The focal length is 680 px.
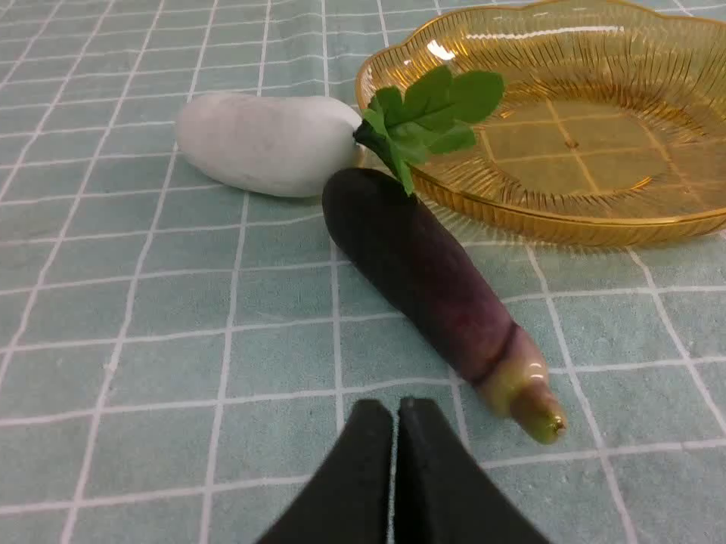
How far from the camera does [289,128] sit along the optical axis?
1.066 ft

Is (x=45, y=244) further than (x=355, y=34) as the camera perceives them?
No

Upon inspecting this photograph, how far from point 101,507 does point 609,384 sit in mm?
192

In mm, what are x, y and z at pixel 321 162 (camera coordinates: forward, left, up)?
(327, 20, 52)

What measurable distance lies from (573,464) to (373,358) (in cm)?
8.8

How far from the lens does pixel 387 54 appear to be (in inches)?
16.20

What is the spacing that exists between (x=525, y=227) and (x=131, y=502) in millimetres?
198

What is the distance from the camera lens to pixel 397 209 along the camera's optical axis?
296mm

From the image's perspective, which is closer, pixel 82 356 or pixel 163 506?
pixel 163 506

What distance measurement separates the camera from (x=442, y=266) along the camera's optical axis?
0.273 meters

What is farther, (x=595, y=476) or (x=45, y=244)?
(x=45, y=244)

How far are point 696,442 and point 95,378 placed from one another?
0.234 meters

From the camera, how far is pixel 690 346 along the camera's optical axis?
27.6 centimetres

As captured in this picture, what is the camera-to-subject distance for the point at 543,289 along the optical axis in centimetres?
30.3

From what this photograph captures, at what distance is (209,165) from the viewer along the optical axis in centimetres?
36.7

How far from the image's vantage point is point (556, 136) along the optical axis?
1.325ft

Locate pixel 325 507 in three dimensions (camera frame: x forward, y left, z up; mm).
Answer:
(80, 4, -28)

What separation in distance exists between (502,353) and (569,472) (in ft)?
0.155

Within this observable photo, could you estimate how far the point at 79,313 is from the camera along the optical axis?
0.315 m

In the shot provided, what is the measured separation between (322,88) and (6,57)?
0.261 metres

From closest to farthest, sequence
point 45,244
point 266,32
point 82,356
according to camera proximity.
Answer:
point 82,356, point 45,244, point 266,32

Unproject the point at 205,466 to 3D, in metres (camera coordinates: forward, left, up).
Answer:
(0.249, 0.057, -0.071)

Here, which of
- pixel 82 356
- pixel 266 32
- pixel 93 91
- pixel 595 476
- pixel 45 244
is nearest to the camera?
pixel 595 476
